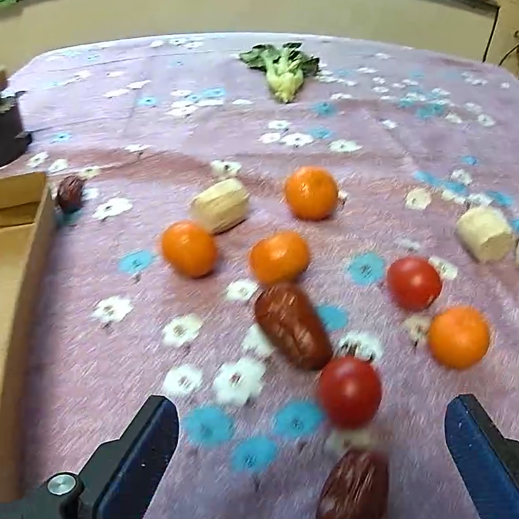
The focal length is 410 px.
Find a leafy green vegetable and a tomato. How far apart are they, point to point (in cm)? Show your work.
Leafy green vegetable: pixel (284, 66), depth ≈ 42.7 cm
Tomato: pixel (350, 384), depth ≈ 16.8 cm
Offset across the image ≈ 30.9 cm
Depth offset = 42.7 - 16.8 = 25.9 cm
Total distance = √(offset across the image² + depth offset²) = √(30.9² + 25.9²) = 40.3 cm
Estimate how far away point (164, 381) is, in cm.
18.5
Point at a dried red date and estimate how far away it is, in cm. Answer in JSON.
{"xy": [354, 497], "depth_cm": 13.9}
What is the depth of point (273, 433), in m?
0.17
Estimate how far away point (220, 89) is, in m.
0.42
